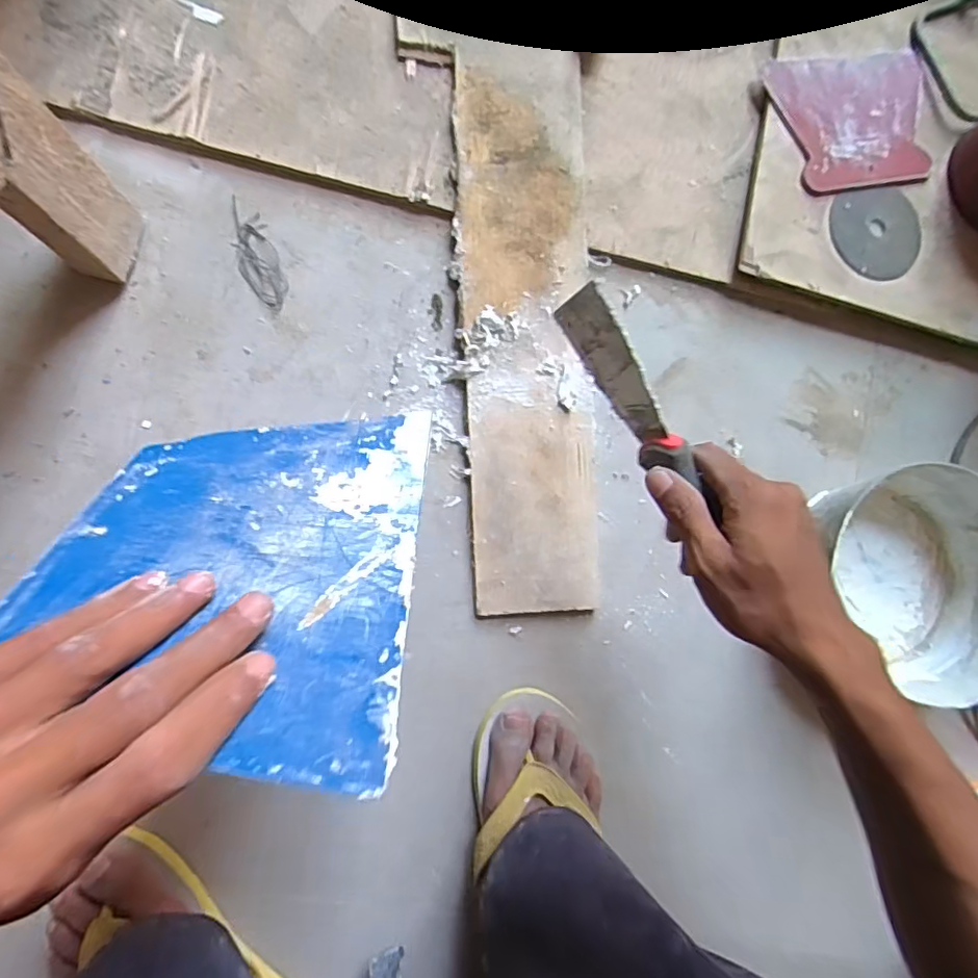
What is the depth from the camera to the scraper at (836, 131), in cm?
53.2
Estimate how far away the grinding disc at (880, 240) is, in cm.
52.9
